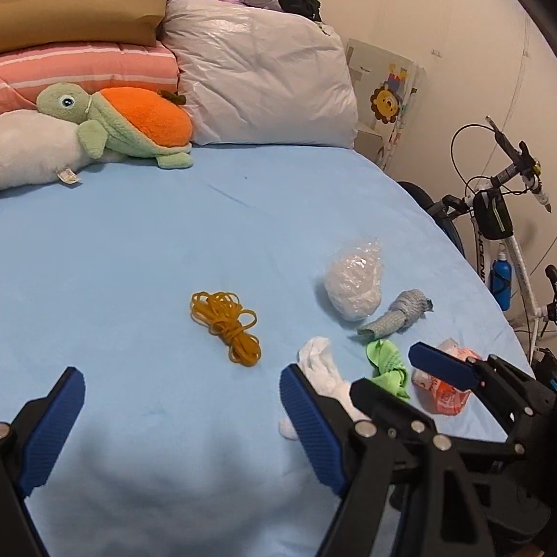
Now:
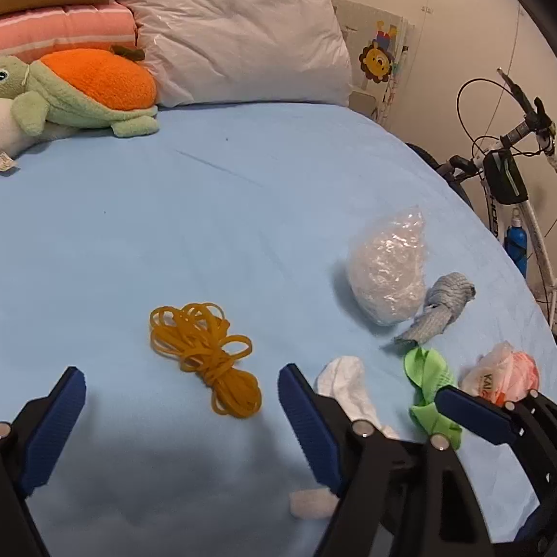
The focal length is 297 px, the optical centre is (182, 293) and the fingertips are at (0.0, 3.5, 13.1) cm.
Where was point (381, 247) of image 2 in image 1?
[346, 264]
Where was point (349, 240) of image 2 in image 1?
[327, 259]
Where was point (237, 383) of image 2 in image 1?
[247, 340]
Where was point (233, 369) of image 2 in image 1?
[244, 332]
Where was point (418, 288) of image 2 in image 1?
[375, 294]
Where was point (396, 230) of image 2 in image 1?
[358, 253]
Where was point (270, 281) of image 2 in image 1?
[270, 284]
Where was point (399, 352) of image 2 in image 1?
[363, 342]
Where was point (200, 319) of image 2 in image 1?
[223, 303]
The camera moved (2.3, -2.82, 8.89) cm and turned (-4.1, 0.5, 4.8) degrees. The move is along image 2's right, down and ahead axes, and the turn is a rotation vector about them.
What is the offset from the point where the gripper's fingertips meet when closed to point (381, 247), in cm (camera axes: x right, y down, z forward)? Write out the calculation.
Same point in image 1: (346, 264)
Lens distortion: too large to triangulate
Depth ≈ 15.1 cm
Right of the camera ≈ 12.2 cm
Down from the camera ≈ -2.8 cm
From the fingertips = (right, down, depth) - fingertips = (12.2, -2.8, 15.1) - (0.0, 3.5, 13.1) = (12.2, -6.3, 2.0) cm
Would closing now pinch that exact spot? no
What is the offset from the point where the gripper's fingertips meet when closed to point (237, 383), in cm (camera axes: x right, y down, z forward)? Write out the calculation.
Same point in image 1: (247, 340)
Lens distortion: small
With the camera's turn undone = (247, 340) rotated by (4.1, -0.5, -4.8) degrees = (247, 313)
Disparity in y = 313 - 383 = -70 px
Pixels from centre = 313 - 293 = 20 px
Depth = (focal length × move down - pixels from centre × move ahead) / disparity = (297 × (-2.82) - 20 × 8.89) / (-70) = (-837.54 - 177.8) / (-70) = -1015.34 / (-70) = 14.5 cm
Right of the camera ≈ 2.9 cm
Down from the camera ≈ 4.6 cm
From the fingertips = (right, down, depth) - fingertips = (2.9, 4.6, 14.5) - (0.0, 3.5, 13.1) = (2.9, 1.1, 1.4) cm
Would closing now pinch that exact spot? maybe
